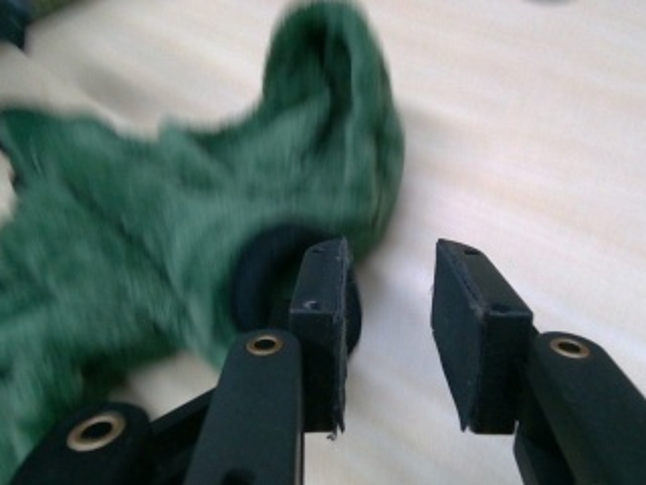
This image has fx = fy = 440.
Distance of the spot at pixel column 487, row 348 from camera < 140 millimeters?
yes
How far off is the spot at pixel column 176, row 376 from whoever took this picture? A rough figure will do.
approximately 175 millimeters
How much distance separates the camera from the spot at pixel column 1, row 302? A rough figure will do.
approximately 181 millimeters
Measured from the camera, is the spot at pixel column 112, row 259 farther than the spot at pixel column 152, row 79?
no
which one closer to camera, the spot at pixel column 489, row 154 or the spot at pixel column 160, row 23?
the spot at pixel column 489, row 154
